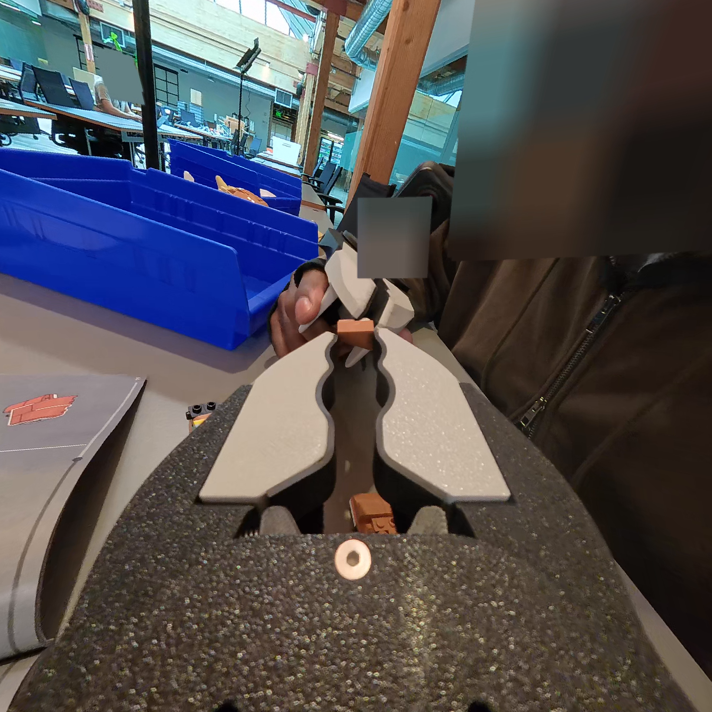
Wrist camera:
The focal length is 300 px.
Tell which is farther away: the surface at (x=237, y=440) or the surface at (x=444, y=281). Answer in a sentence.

The surface at (x=444, y=281) is the farther one.

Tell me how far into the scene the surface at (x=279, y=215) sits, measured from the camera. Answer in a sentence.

The surface at (x=279, y=215) sits about 40.3 centimetres away.

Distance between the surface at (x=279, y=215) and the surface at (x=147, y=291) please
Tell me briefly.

About 20.6 centimetres apart.

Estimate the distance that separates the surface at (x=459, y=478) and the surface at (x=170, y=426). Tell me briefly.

~20.4 centimetres

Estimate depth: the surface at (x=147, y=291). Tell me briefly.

Maybe 26.9 centimetres.

